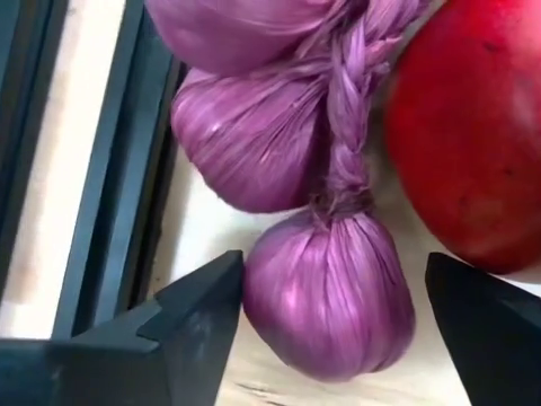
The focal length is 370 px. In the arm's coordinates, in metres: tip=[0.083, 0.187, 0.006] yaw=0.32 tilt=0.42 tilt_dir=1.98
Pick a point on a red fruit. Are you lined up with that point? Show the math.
Red fruit: pixel (532, 135)
Spot straight below the gripper: (342, 269)
Gap right in the picture ≈ 0.032 m
Gap up in the picture ≈ 0.029 m
Picture right, in the arm's axes = (cos(yaw), sin(yaw)) = (cos(0.32), sin(0.32)) = (0.949, 0.315)
Picture up, in the arm's axes = (-sin(yaw), cos(yaw)) = (-0.315, 0.949)
Move = gap right * picture right + gap up * picture up = 0.032 * (0.949, 0.315) + 0.029 * (-0.315, 0.949) = (0.021, 0.038) m
New position = tip + move = (0.083, 0.187) + (0.021, 0.038) = (0.104, 0.225) m
Length of the move = sqrt(0.021^2 + 0.038^2) = 0.043 m
Lined up (within 0.02 m)? 0.043 >= 0.02, so no
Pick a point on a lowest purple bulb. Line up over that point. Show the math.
Lowest purple bulb: pixel (329, 298)
Spot straight below the gripper: (342, 269)
Gap right in the picture ≈ -0.004 m
Gap up in the picture ≈ -0.004 m
Picture right, in the arm's axes = (cos(yaw), sin(yaw)) = (cos(0.32), sin(0.32)) = (0.949, 0.315)
Picture up, in the arm's axes = (-sin(yaw), cos(yaw)) = (-0.315, 0.949)
Move = gap right * picture right + gap up * picture up = -0.004 * (0.949, 0.315) + (-0.004) * (-0.315, 0.949) = (-0.003, -0.005) m
New position = tip + move = (0.083, 0.187) + (-0.003, -0.005) = (0.080, 0.182) m
Length of the move = sqrt((-0.003)^2 + (-0.005)^2) = 0.006 m
Lined up already (within 0.02 m)? 0.006 < 0.02, so yes
